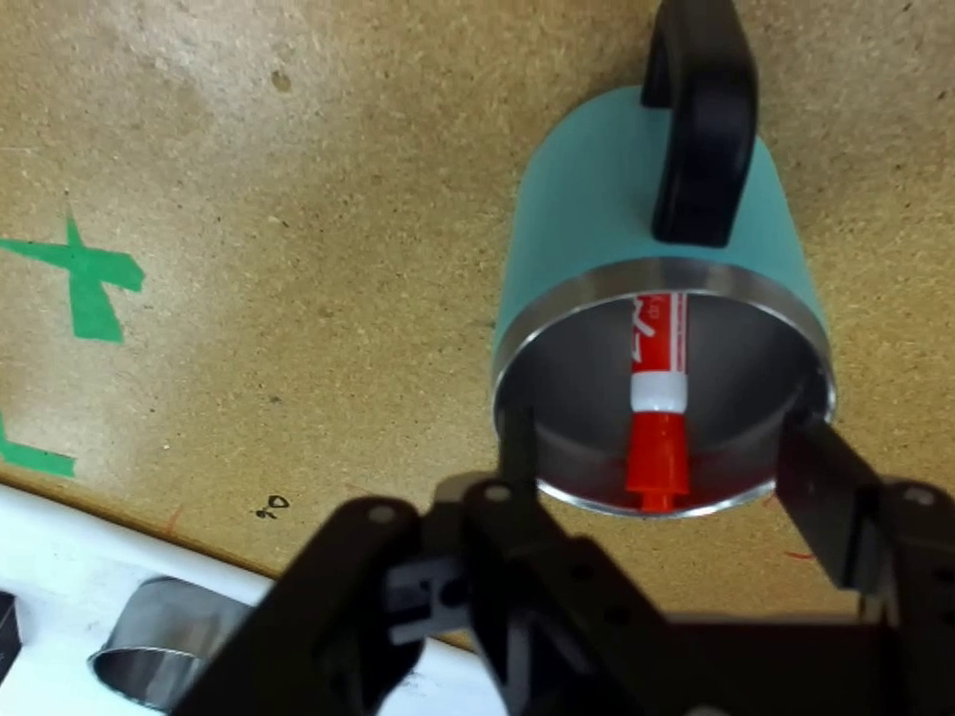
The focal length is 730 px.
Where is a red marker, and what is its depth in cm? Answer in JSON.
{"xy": [656, 442], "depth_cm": 20.9}
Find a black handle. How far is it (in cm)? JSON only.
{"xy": [701, 68], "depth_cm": 15.0}
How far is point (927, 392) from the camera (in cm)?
32.7
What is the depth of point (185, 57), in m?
0.250
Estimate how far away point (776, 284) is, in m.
0.167
